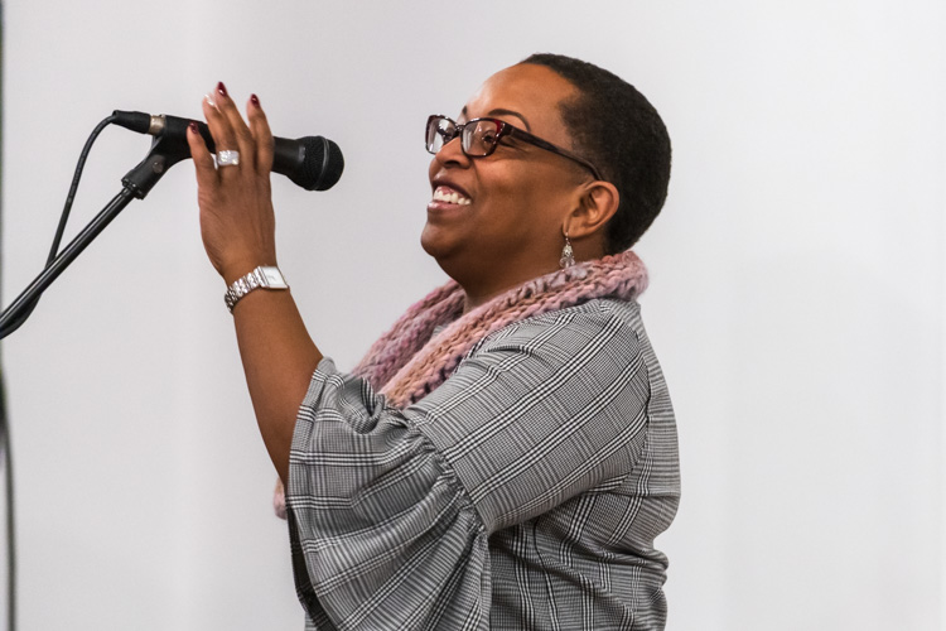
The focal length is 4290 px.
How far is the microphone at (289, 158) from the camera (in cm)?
370.9
